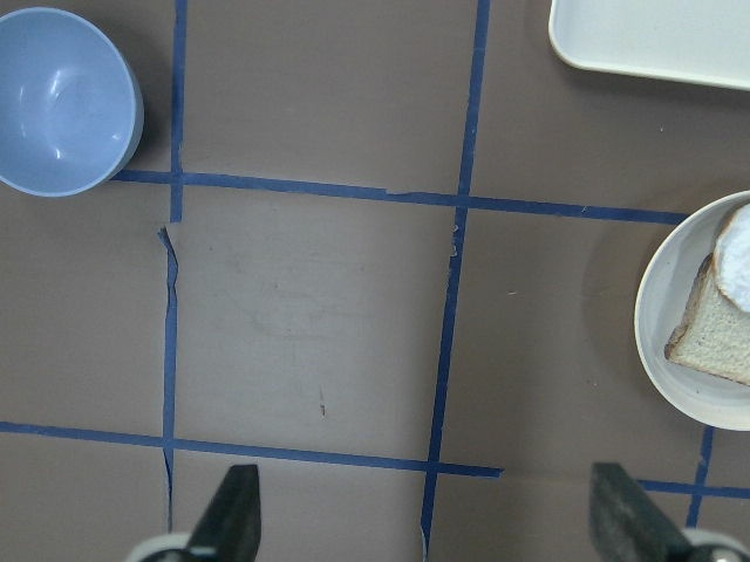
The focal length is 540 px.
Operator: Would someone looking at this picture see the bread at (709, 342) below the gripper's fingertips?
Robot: Nope.
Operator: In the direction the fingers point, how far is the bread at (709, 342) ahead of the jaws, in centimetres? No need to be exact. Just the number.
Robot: 29
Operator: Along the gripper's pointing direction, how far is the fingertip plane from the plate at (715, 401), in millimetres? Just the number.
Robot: 300
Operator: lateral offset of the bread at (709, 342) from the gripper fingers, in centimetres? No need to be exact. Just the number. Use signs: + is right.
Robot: +26
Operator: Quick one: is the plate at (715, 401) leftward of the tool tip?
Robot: Nope.
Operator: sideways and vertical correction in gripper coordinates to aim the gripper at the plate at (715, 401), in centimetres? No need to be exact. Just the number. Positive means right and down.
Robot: [+27, +8]
